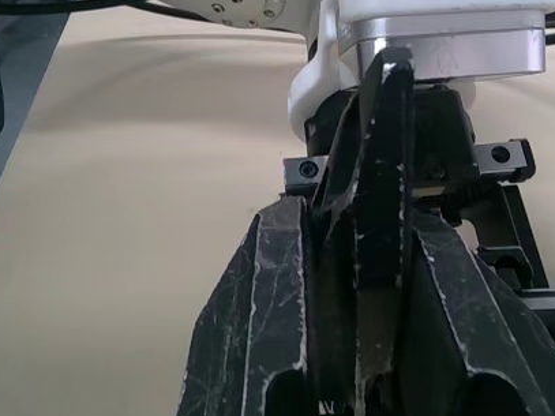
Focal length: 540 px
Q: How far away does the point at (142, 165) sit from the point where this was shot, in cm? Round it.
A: about 23 centimetres
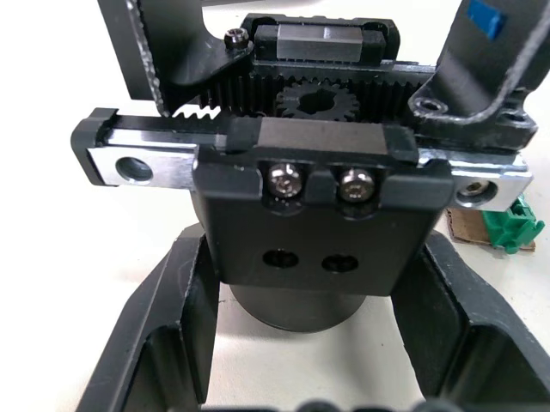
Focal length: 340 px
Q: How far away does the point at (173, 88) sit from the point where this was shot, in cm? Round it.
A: about 6 centimetres
